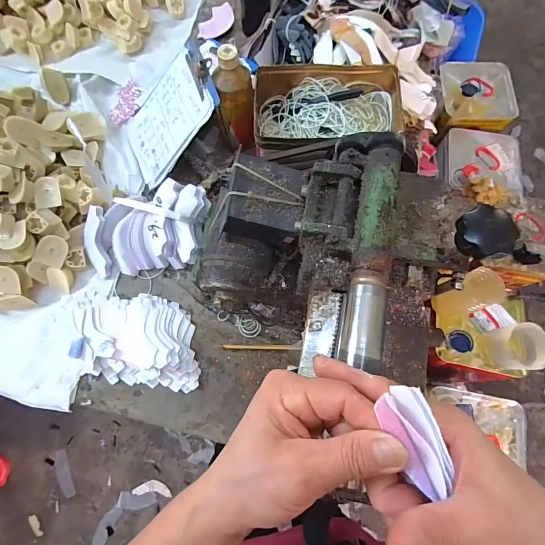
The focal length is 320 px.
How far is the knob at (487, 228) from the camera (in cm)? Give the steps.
Edges: (454, 232), (519, 232)
Physical size ≈ 4.8 cm
Apparent size = 519 − 454 = 65 px
Depth = focal length × physical size / apparent size = 320 × 4.8 / 65 = 23.6 cm
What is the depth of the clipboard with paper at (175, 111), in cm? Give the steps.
Edges: (186, 49), (149, 189)
Physical size ≈ 25.3 cm
Apparent size = √((186 − 149)² + (189 − 49)²) = 145 px
Depth = focal length × physical size / apparent size = 320 × 25.3 / 145 = 55.8 cm
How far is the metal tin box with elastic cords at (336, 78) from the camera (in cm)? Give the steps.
Edges: (253, 108), (401, 101)
Physical size ≈ 24.5 cm
Apparent size = √((401 − 253)² + (108 − 101)²) = 148 px
Depth = focal length × physical size / apparent size = 320 × 24.5 / 148 = 53.0 cm
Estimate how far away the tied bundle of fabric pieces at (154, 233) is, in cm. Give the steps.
Edges: (84, 227), (203, 227)
Physical size ≈ 19.7 cm
Apparent size = 203 − 84 = 119 px
Depth = focal length × physical size / apparent size = 320 × 19.7 / 119 = 53.0 cm
